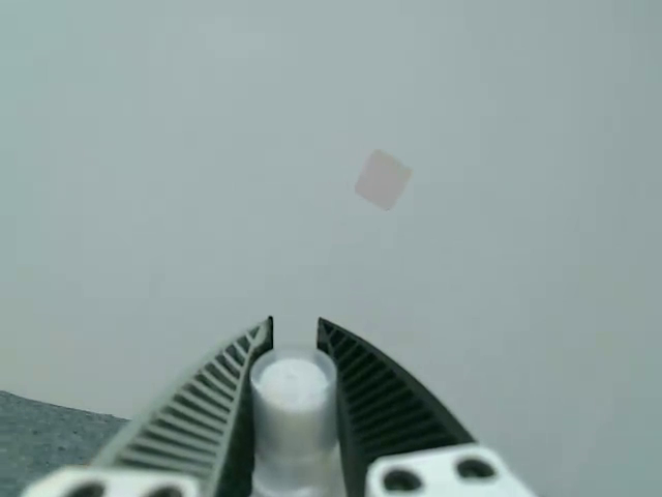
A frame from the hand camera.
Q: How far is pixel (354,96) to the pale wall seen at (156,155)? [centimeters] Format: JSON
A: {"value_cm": 22.2}
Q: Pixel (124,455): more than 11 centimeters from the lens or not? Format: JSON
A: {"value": false}
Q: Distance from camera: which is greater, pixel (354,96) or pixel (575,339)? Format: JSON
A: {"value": "pixel (575,339)"}
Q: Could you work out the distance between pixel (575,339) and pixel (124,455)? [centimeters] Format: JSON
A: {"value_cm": 74.9}
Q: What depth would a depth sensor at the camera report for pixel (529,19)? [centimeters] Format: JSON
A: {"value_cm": 51.6}
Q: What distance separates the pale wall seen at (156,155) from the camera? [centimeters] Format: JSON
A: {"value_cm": 48.7}
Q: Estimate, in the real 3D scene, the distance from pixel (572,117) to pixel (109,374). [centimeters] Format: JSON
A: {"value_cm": 62.8}
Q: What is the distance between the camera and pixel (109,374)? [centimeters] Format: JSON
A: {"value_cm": 53.6}
